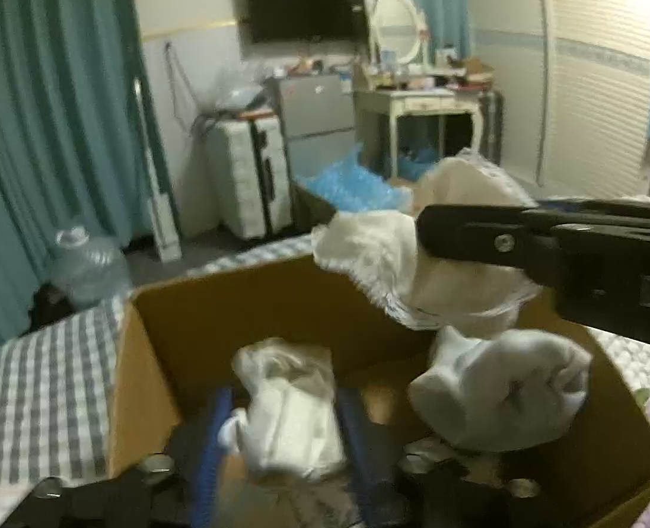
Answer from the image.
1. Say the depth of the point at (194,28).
Depth: 1.45m.
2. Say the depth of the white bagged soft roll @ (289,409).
Depth: 0.11m.
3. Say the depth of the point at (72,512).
Depth: 0.05m.
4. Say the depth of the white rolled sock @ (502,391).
Depth: 0.13m.
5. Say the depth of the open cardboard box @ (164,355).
Depth: 0.19m.
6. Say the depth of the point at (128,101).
Depth: 1.52m.
